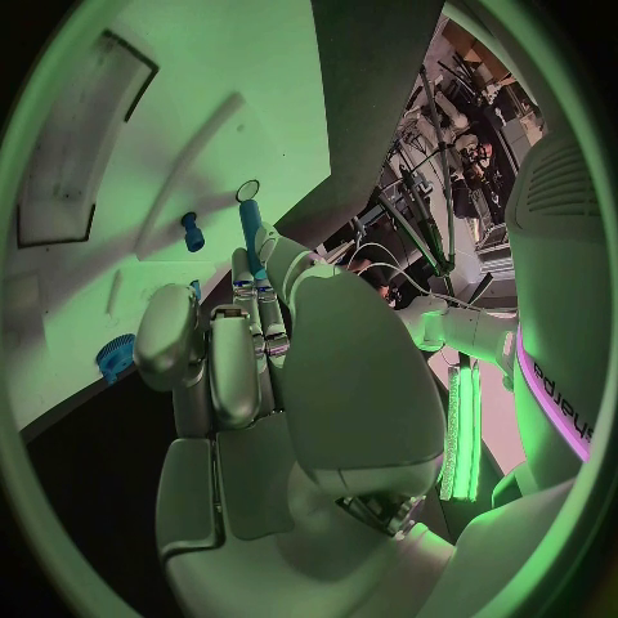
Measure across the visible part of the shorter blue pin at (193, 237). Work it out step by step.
Actual size: about 2.4 cm
Edge pixels: (188, 213), (197, 252)
Size in pixels = sqrt((197 - 188)^2 + (252 - 213)^2) = 40 px
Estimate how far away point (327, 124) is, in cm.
11.8
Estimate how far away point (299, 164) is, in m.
0.144
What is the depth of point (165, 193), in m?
0.074
